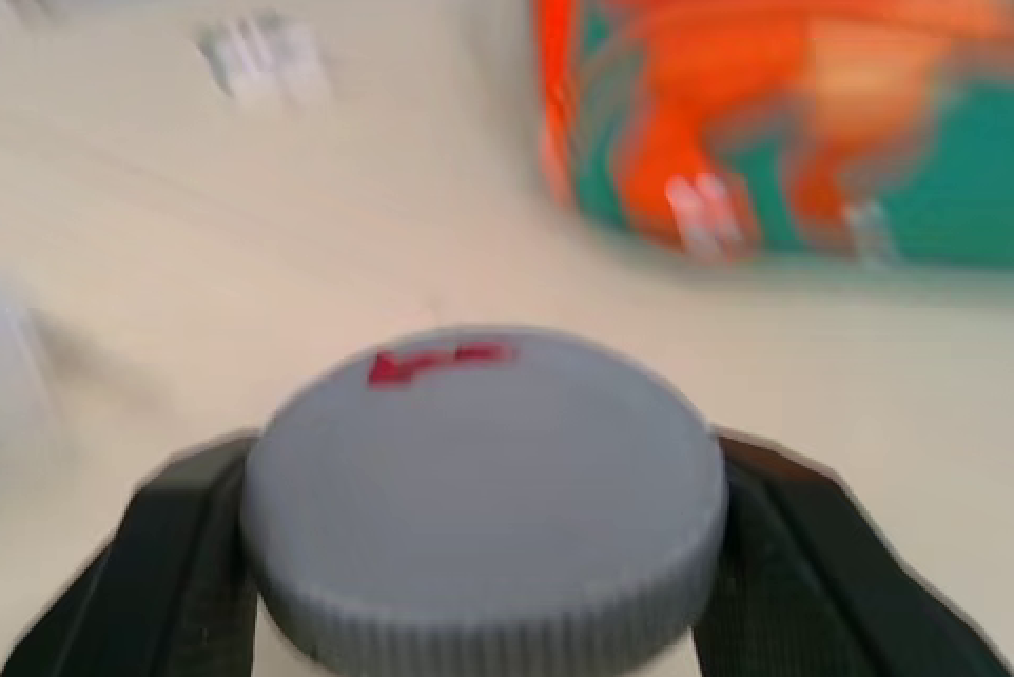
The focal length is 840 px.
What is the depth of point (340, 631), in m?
0.069
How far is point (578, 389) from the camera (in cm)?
9.2
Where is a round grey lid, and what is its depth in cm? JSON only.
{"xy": [483, 509], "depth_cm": 7.6}
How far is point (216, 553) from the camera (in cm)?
7.3
